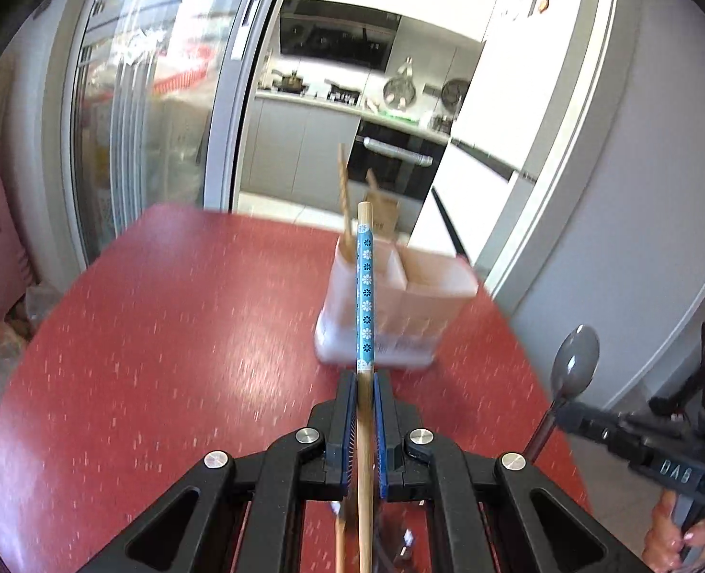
### How far does the camera sit from point (130, 440)?
7.6 inches

### What's the camera depth reading for point (252, 202)?
76.8 inches

### Find which of the blue-flowered bamboo chopstick seen at (365, 291) and the round red speckled bench seen at (138, 339) lies farther from the camera.
the round red speckled bench

